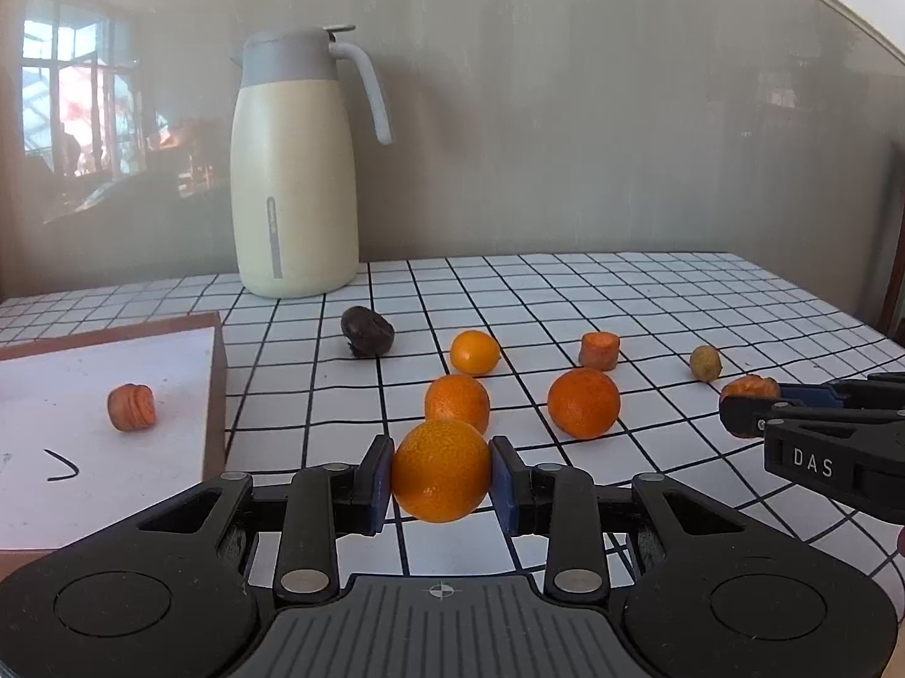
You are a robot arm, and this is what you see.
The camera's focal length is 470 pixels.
Depth-wise, which is further back, the cream thermos jug or the dark fruit near [367, 333]?
[a] the cream thermos jug [b] the dark fruit
a
depth from camera for the small orange fruit near [440, 479]
[a] 9 in [b] 3 in [c] 5 in [d] 18 in
c
Determine whether the dark fruit near [367, 333] is wider than 0.5 in.
[a] Yes [b] No
a
